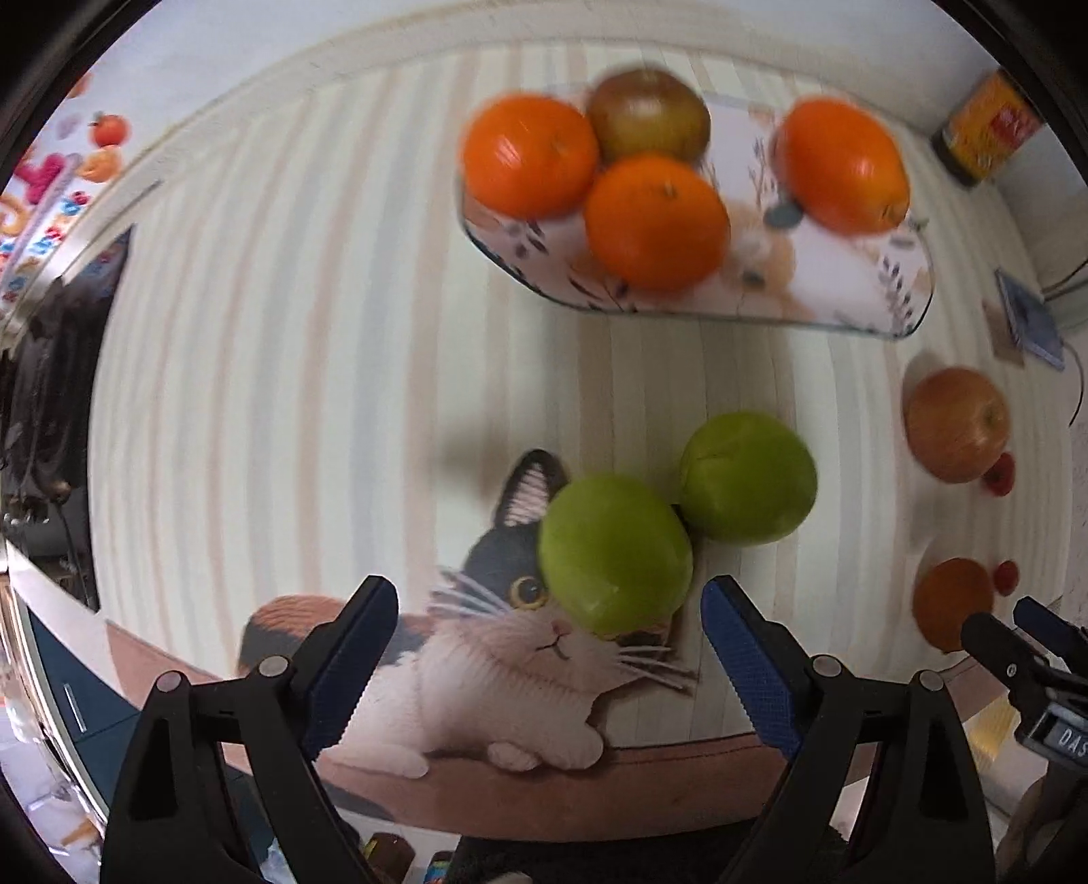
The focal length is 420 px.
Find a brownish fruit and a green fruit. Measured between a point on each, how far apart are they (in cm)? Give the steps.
Brownish fruit: pixel (640, 109), depth ≈ 13.1 cm
Green fruit: pixel (613, 551), depth ≈ 13.4 cm
Gap across the image ≈ 18.5 cm
Depth gap = 13.4 − 13.1 = 0.3 cm
Straight-line distance = √(gap across the image² + depth gap²) = √(18.5² + 0.3²) = 18.5 cm
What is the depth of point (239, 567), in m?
0.19
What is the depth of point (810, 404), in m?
0.18
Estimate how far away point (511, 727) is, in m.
0.18
